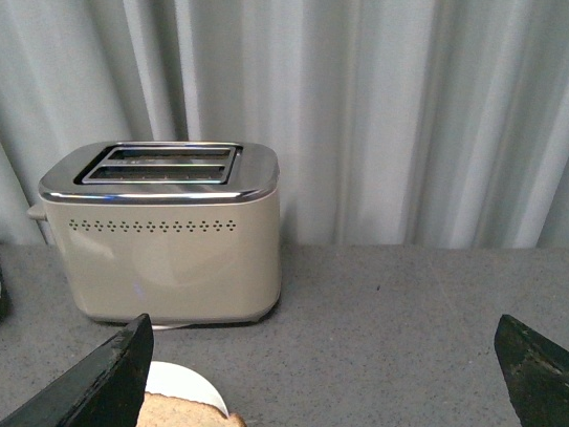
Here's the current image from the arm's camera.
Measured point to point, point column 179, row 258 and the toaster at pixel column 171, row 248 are 1.5 cm apart.
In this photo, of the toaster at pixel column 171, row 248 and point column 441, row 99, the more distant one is point column 441, row 99.
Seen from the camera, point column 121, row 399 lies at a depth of 8.1 cm.
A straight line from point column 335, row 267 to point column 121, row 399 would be 53.8 cm long.
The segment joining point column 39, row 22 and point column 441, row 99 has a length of 52.8 cm.
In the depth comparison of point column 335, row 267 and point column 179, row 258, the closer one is point column 179, row 258.
